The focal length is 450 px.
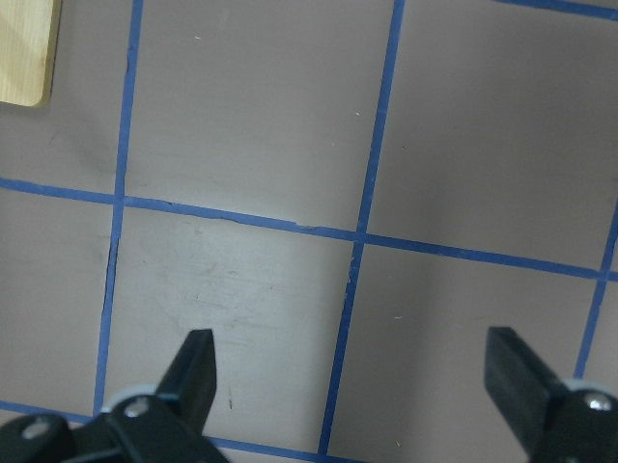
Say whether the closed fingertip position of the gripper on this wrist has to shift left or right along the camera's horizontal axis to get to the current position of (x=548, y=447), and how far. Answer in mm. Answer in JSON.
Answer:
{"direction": "right", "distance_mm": 29}

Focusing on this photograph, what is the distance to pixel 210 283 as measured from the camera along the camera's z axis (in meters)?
0.449

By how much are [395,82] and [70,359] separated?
0.427 m

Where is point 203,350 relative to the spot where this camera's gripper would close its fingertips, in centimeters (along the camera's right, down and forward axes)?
(-4.4, -0.4, -3.0)

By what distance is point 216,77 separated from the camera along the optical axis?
423 mm

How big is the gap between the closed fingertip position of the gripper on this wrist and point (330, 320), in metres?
0.296

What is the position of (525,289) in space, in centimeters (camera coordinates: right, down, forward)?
(20.4, 5.9, 44.0)

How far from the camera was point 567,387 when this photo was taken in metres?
0.110

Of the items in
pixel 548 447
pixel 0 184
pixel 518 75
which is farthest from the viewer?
pixel 0 184

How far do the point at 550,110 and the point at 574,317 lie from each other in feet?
0.663

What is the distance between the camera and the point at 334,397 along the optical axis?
1.513 ft

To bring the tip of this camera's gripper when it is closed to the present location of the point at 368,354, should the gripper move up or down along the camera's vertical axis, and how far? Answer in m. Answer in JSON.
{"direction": "down", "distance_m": 0.087}

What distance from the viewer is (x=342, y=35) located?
16.36 inches

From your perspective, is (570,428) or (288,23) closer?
(570,428)

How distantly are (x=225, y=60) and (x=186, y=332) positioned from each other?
269 mm

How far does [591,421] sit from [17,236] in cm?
50.4

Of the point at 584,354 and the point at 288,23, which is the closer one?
the point at 288,23

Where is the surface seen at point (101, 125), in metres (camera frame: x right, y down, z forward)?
(-0.206, -0.100, 0.432)

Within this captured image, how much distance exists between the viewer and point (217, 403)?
0.466 metres

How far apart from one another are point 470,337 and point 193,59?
379 mm

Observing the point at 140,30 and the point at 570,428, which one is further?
the point at 140,30

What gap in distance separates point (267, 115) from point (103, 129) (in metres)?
0.159

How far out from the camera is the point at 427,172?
1.407ft

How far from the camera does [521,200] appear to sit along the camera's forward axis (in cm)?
42.9

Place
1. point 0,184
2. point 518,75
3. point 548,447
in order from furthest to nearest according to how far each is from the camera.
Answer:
point 0,184 > point 518,75 > point 548,447

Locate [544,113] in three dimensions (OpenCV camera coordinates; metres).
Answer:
(0.211, -0.108, 0.419)

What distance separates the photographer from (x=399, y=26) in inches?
16.26
